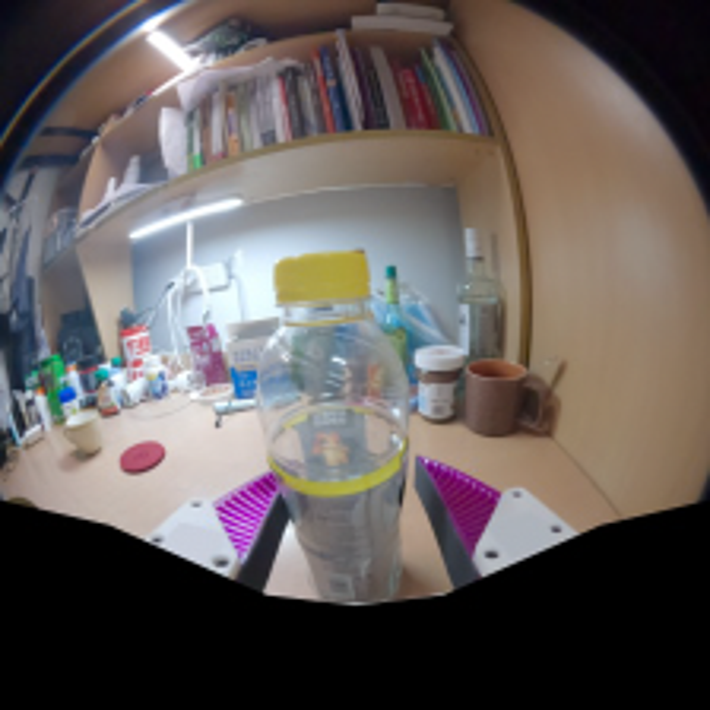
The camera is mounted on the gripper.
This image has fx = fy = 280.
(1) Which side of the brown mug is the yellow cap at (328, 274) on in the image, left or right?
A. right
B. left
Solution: B
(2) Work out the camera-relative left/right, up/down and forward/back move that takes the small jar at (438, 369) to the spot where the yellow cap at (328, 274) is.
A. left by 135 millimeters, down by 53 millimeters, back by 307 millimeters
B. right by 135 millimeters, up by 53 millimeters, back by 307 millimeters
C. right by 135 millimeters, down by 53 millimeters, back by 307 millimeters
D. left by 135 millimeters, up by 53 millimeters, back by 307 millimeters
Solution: D
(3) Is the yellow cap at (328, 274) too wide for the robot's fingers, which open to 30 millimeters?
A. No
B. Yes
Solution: A
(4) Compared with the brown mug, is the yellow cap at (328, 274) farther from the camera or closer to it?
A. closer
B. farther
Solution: A
